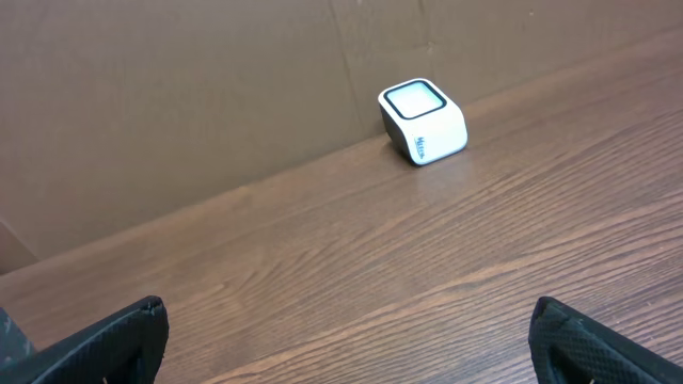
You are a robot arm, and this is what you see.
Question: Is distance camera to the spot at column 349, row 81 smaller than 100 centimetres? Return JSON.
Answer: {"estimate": true}

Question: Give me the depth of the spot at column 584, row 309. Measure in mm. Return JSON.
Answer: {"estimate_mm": 250}

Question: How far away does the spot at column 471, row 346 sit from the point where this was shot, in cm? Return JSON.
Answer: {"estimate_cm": 25.3}

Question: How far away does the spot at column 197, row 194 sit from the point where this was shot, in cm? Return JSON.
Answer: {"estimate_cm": 62.7}

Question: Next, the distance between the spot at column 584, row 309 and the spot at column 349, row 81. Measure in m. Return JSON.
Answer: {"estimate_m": 0.467}

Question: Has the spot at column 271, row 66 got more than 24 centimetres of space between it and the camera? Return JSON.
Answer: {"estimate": true}

